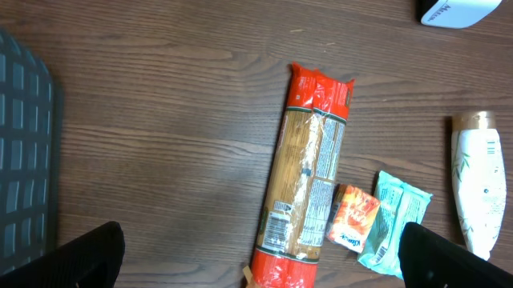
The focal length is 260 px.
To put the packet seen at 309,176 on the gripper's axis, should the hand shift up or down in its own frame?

In the gripper's frame, the vertical direction toward the packet seen at 309,176 is down.

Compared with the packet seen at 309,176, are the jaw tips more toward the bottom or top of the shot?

The jaw tips are nearer the bottom of the shot than the packet seen at 309,176.

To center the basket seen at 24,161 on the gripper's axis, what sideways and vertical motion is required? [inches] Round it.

The sideways and vertical offset from the gripper's axis to the basket seen at 24,161 is 9 inches to the left and 2 inches down.

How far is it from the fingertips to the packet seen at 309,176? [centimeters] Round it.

About 23 centimeters straight-line.

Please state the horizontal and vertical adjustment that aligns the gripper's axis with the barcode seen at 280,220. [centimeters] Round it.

Shift 3 centimeters to the right and 15 centimeters down.

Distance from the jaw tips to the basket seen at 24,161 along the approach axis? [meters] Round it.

0.14 meters ahead.

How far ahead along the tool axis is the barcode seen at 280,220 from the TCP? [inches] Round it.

Roughly 7 inches.

